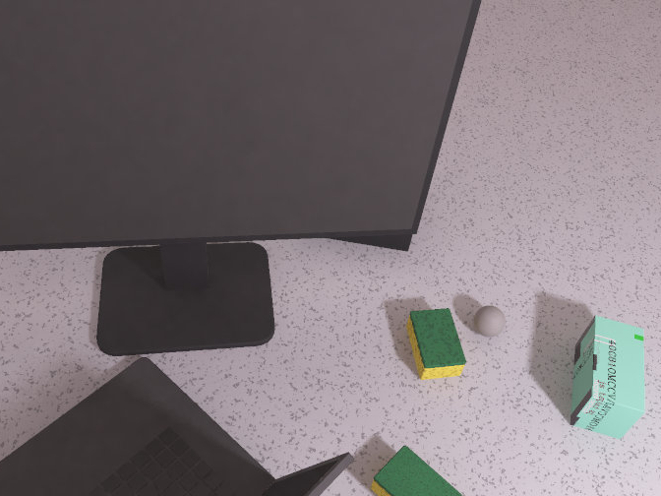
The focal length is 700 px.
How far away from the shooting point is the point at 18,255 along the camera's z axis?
0.972 meters

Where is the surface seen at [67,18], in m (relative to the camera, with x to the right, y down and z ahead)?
(-0.225, -0.197, 0.618)

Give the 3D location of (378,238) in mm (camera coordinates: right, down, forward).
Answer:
(70, -14, 1025)

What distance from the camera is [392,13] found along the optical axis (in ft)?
2.140

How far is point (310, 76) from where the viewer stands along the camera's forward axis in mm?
696

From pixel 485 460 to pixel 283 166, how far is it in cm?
42.2

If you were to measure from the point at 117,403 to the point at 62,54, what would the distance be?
15.75 inches

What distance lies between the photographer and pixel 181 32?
25.28 inches

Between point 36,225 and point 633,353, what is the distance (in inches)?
28.62

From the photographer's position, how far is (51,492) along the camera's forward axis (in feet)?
2.499

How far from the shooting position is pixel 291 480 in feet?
2.296

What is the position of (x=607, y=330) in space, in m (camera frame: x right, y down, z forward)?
(0.355, 0.105, 0.885)

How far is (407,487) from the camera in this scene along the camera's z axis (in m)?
0.774

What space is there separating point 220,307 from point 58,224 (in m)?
0.228

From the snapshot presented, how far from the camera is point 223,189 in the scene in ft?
2.624

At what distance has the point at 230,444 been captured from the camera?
0.812 metres

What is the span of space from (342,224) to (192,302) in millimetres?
228

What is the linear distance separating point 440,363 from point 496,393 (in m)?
0.089
